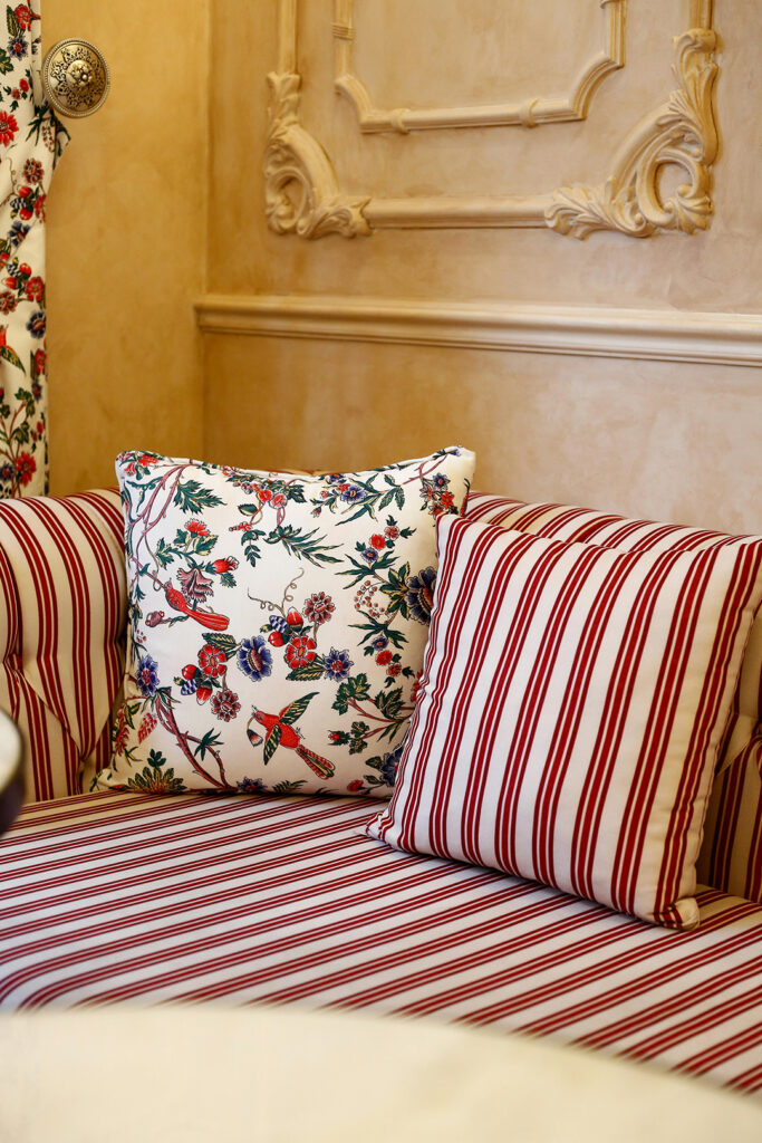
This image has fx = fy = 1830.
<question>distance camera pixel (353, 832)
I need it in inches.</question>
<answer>88.8 inches.</answer>
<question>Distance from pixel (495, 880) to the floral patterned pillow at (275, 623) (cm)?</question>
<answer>42.4 centimeters.</answer>
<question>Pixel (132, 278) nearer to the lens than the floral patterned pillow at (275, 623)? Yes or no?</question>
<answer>No.</answer>
